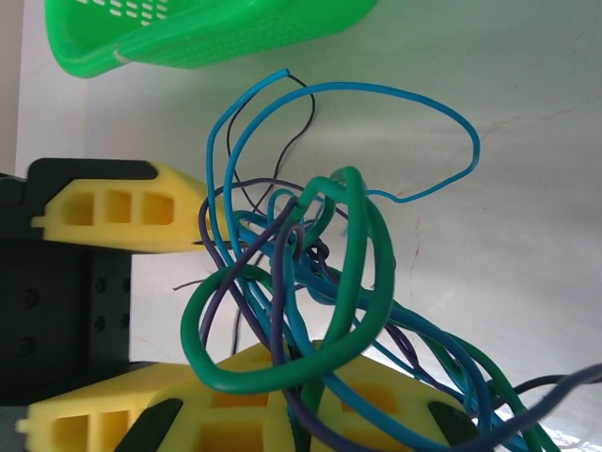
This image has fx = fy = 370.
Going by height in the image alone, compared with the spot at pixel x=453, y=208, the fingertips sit lower.
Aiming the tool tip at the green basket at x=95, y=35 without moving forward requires 16 centimetres left and 8 centimetres up.
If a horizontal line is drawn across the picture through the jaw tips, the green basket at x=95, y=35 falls above it.
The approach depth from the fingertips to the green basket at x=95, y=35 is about 24 centimetres.
